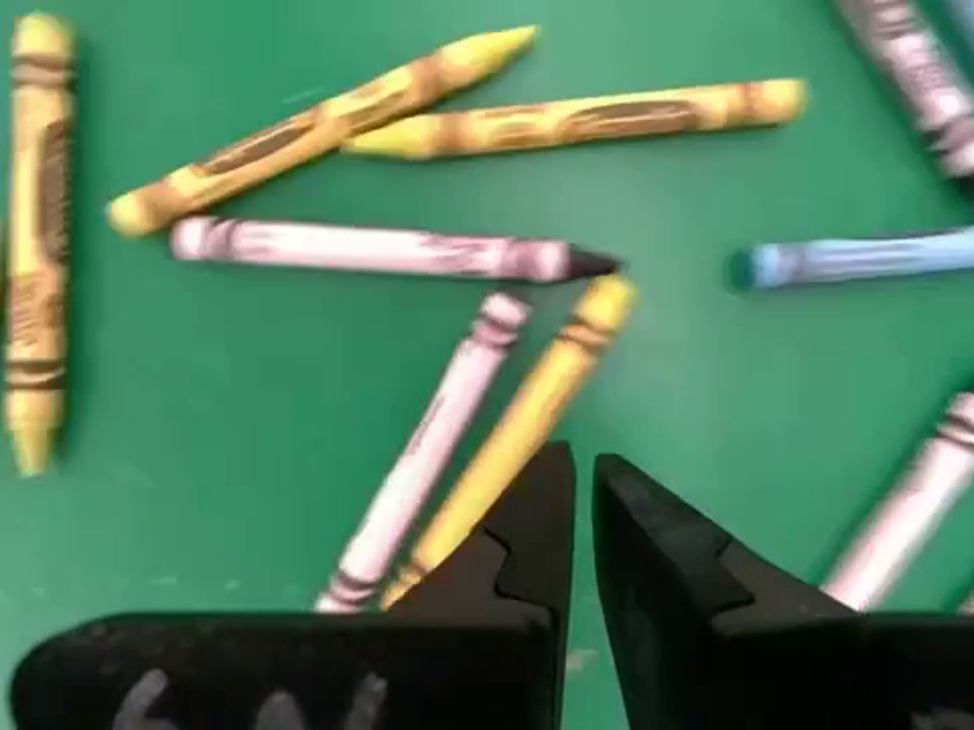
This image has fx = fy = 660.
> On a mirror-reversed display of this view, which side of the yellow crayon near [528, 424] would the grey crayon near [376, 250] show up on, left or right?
Right
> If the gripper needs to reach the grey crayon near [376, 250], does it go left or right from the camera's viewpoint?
Left
